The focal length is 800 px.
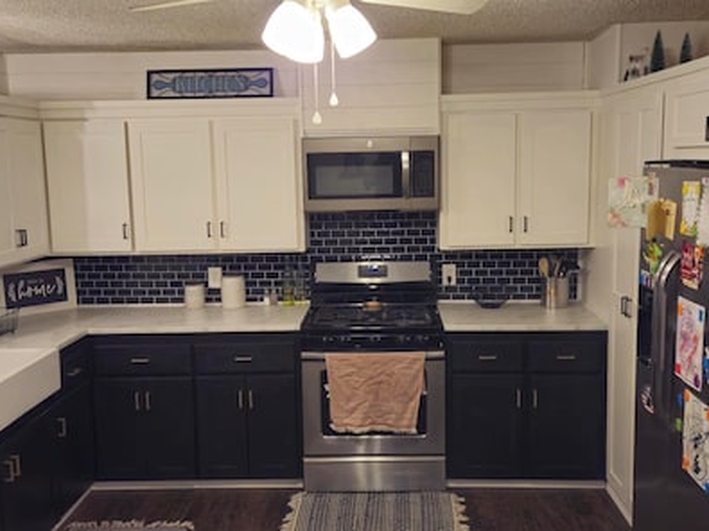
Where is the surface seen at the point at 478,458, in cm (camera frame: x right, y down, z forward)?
(63, 99, 405)

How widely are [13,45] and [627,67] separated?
3113 mm

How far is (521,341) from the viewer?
396 cm

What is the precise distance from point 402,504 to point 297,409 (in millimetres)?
710

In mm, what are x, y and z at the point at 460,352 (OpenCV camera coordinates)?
(532, 437, 3989)

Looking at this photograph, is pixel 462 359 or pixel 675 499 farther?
pixel 462 359

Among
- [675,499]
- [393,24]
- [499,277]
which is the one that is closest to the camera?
[675,499]

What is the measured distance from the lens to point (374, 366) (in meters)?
3.95

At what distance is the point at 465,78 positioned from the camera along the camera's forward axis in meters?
4.41

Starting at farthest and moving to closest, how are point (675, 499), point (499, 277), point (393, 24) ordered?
point (499, 277) > point (393, 24) > point (675, 499)

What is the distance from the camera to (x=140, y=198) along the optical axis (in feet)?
14.1

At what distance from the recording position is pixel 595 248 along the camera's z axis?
4196mm

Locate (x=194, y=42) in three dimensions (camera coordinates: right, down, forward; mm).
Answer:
(-832, -1164, 4157)

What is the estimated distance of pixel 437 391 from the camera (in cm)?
400

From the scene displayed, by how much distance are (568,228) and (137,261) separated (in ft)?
8.05

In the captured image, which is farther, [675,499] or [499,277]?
[499,277]

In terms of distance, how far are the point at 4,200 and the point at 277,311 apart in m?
1.50

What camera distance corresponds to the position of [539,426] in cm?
401

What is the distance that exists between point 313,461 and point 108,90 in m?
2.35

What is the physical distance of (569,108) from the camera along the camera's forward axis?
4.05 metres

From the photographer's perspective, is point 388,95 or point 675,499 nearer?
point 675,499

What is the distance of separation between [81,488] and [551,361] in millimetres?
2458

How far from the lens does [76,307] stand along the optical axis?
4.71 m
